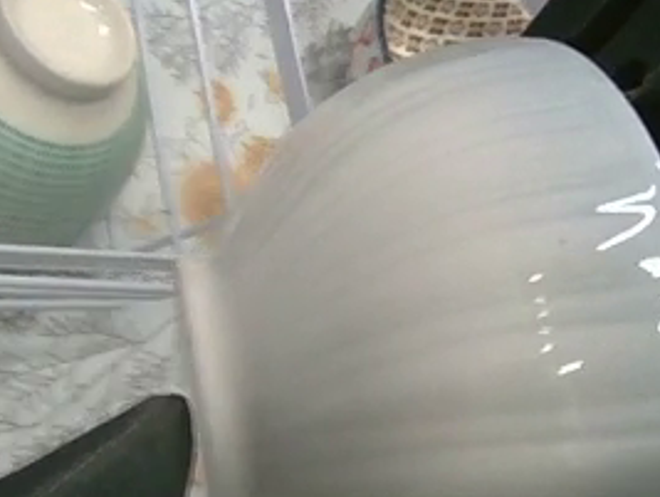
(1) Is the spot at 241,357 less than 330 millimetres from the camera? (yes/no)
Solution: Yes.
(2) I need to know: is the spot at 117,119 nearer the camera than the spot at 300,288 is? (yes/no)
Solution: No.
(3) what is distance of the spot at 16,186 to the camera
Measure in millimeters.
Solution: 320 millimetres.
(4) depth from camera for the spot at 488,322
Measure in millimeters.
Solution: 117 millimetres.
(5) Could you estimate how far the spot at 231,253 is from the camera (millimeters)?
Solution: 143 millimetres.
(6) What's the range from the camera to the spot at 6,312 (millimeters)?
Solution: 363 millimetres.
